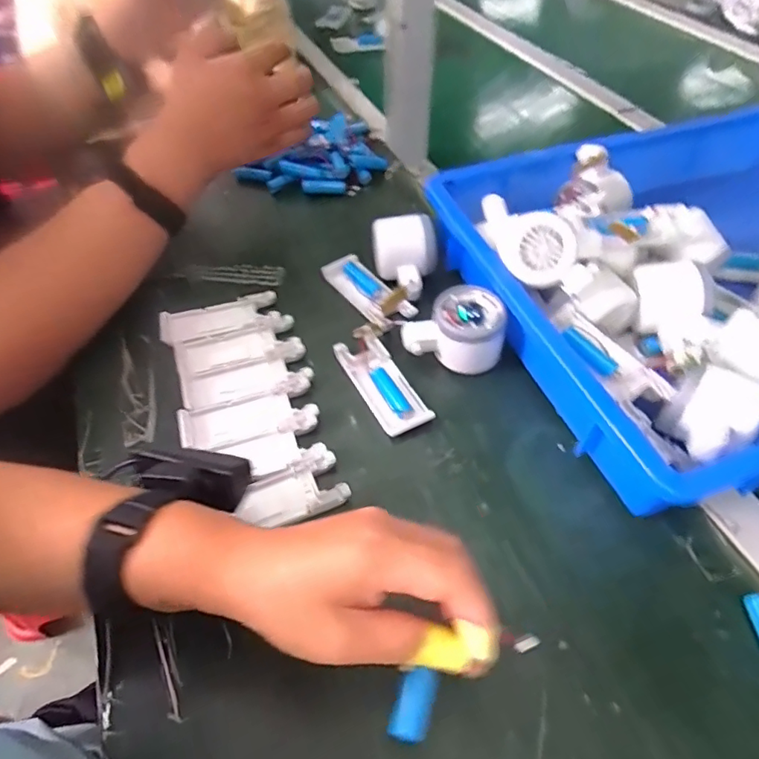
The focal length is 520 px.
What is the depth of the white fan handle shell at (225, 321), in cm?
49.1
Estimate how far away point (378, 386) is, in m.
0.43
